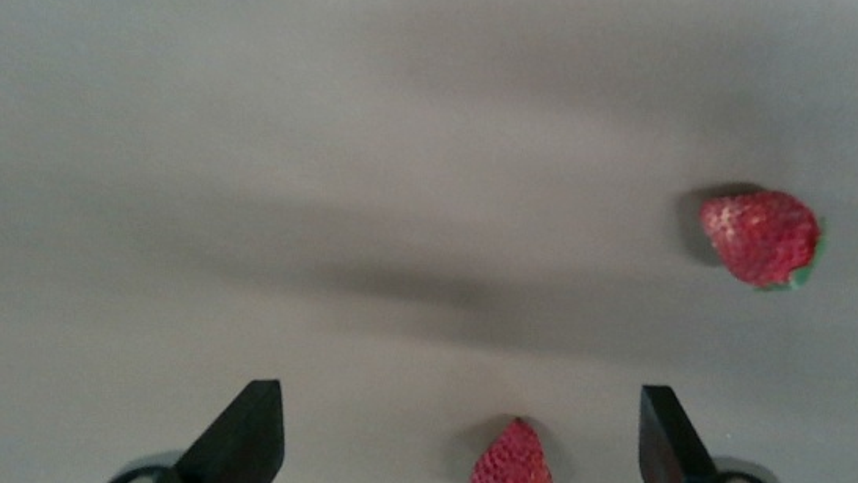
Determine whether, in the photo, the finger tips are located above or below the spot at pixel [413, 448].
In the photo, the finger tips are above the spot at pixel [413, 448].
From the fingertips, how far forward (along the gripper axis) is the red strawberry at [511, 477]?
Close to 0.05 meters.
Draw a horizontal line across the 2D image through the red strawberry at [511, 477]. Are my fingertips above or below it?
The fingertips appear above the red strawberry at [511, 477] in the 2D image.
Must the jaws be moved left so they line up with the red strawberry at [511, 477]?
no
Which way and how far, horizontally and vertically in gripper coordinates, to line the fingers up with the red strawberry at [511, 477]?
Go 0.01 meters right and 0.06 meters down.
